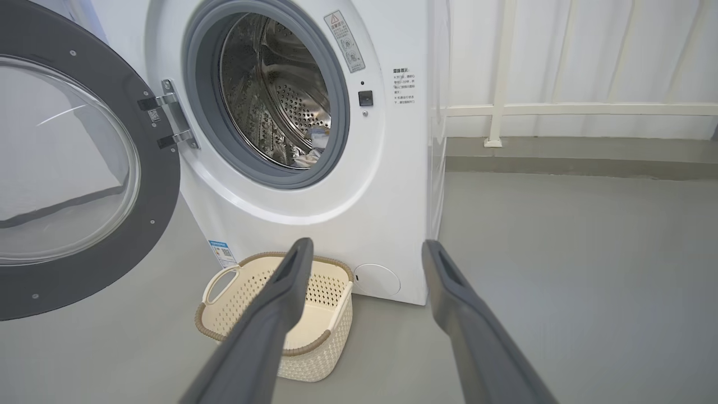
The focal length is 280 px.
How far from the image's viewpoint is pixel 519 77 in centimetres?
104.1

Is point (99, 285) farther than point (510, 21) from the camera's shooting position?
No

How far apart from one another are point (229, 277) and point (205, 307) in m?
0.226

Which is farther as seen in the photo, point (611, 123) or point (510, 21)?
point (611, 123)

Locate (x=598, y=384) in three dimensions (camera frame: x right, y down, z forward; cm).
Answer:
(38.8, 29.3, 42.9)

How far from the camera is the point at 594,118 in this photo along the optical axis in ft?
3.548

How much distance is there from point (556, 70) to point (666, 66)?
1.134ft

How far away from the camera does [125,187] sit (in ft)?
1.517

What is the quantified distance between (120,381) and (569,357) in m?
0.872

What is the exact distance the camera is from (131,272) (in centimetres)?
84.9

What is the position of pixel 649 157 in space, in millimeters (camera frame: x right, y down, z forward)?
(1041, -163, 952)

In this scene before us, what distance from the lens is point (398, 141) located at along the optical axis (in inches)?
16.23

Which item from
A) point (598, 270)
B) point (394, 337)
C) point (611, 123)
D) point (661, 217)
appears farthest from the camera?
point (611, 123)

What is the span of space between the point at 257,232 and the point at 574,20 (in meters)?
1.210

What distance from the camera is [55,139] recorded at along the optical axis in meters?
0.367

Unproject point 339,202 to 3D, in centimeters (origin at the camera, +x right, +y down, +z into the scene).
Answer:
(-3.9, -0.1, 52.8)

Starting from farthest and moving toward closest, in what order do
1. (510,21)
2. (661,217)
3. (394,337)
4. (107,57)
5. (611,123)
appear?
1. (611,123)
2. (510,21)
3. (661,217)
4. (394,337)
5. (107,57)

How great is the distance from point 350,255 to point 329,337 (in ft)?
0.579

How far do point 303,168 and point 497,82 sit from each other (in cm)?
83.9

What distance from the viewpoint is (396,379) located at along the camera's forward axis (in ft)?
1.577

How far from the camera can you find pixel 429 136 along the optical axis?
405 millimetres

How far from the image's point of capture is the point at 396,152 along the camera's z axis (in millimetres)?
423
